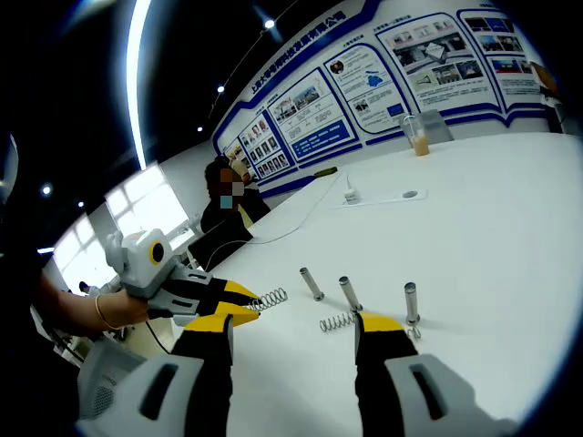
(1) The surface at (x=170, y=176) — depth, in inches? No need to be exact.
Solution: 155
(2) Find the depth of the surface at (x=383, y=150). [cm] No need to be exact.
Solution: 198
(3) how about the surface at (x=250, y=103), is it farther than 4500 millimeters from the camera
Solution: no
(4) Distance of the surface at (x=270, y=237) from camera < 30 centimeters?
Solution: no
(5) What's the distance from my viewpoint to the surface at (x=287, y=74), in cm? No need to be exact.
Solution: 205
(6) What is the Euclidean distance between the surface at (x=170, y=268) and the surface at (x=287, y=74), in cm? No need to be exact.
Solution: 284
